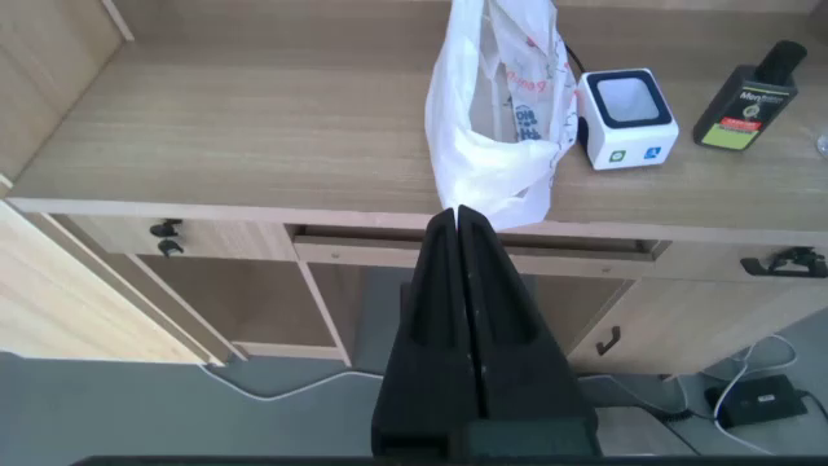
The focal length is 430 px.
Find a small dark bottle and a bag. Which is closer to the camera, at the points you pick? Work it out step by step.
Small dark bottle: pixel (752, 99), depth ≈ 50.7 cm
Bag: pixel (501, 108), depth ≈ 60.8 cm
Compare the depths: 50.7 < 60.8
Answer: small dark bottle
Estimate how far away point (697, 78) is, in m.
0.658
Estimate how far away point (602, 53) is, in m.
0.691
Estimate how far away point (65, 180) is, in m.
0.535
